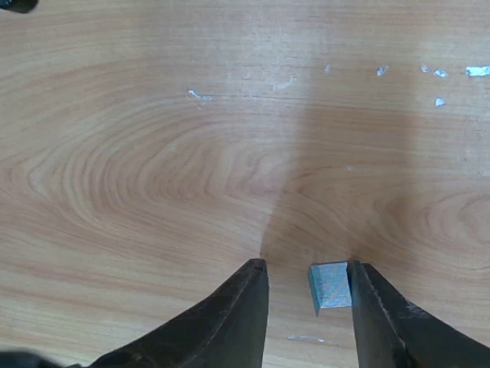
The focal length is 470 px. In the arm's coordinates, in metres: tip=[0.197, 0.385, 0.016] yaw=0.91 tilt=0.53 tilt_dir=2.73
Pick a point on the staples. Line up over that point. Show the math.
Staples: at (327, 287)
Going straight down, the gripper lands at: (299, 268)
Gap right in the picture ≈ 0.009 m
Gap up in the picture ≈ -0.005 m
Picture right, in the arm's axes = (cos(yaw), sin(yaw)) = (cos(0.91), sin(0.91)) = (0.614, 0.790)
Picture up, in the arm's axes = (-sin(yaw), cos(yaw)) = (-0.790, 0.614)
Move = gap right × picture right + gap up × picture up = 0.009 × (0.614, 0.790) + (-0.005) × (-0.790, 0.614) = (0.009, 0.004) m
Target = tip + move = (0.197, 0.385) + (0.009, 0.004) = (0.206, 0.389) m
Length of the move = √(0.009² + 0.004²) = 0.010 m
Lined up before moving (within 0.02 m)? 0.010 < 0.02, so yes
